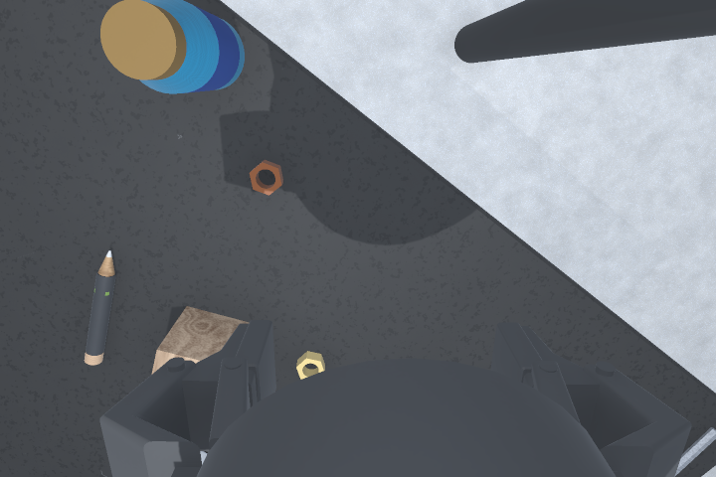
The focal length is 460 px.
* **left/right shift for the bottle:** left 8.3 centimeters
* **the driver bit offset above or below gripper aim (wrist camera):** down 21.4 centimeters
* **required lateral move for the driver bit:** right
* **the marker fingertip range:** 26.0 centimeters
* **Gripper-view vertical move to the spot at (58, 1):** up
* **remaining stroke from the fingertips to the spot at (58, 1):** 17.8 centimeters
